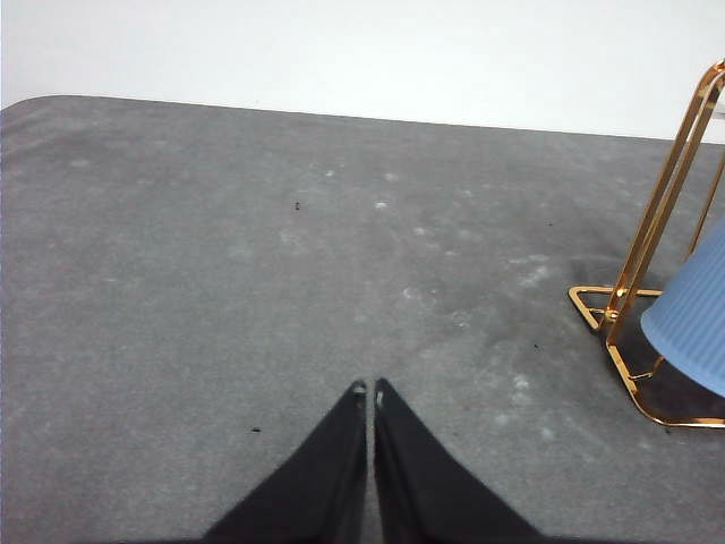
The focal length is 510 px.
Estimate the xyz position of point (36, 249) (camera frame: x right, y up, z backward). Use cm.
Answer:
(-23.9, 1.6, -37.0)

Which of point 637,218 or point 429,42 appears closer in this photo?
point 637,218

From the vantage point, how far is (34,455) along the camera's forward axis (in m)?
0.234

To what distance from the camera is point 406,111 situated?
0.700 meters

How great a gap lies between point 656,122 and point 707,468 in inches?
23.88

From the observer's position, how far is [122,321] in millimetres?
315

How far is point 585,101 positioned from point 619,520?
2.006 feet

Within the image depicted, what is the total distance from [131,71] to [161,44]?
0.177 ft

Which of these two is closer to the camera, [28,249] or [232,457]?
[232,457]

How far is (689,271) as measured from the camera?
0.262 meters

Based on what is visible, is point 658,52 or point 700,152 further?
point 700,152

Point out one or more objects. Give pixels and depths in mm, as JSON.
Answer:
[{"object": "cupholder", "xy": [646, 243], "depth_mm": 302}]

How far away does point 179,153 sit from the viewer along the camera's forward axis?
0.542m

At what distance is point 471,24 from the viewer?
2.107ft

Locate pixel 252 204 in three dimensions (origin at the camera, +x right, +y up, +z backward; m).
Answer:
(-0.106, 0.061, -0.459)

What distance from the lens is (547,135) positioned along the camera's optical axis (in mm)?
715

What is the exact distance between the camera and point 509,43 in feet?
2.157

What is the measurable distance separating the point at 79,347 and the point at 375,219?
251mm
